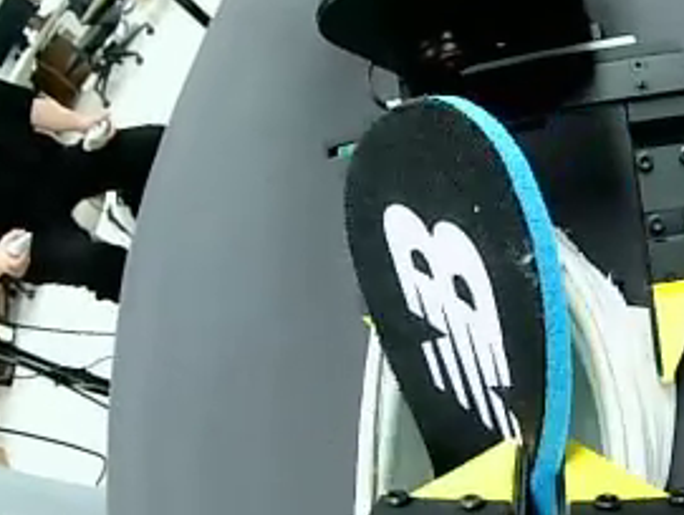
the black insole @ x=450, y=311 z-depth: 12.1 centimeters
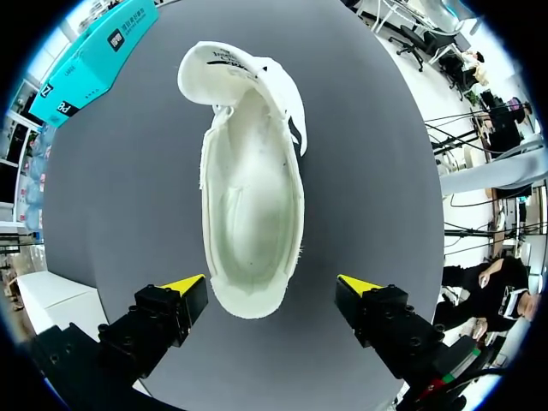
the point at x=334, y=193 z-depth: 22.6 centimeters
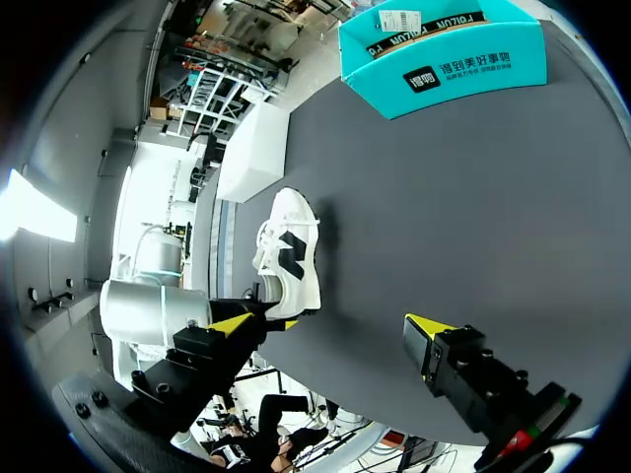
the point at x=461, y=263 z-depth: 28.2 centimeters
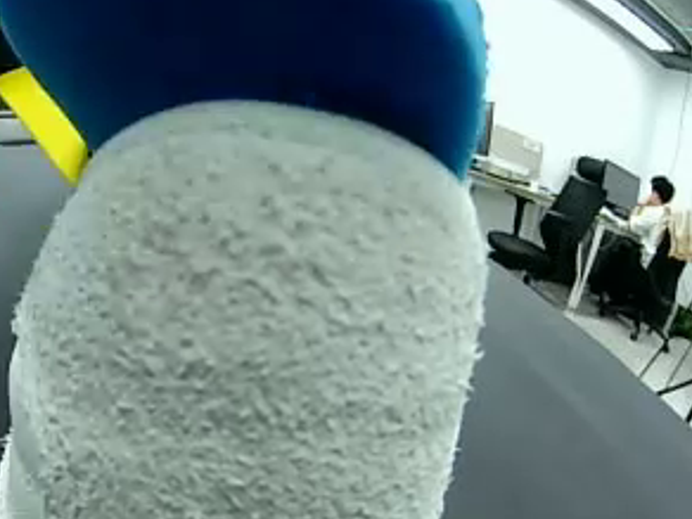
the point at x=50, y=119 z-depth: 8.4 centimeters
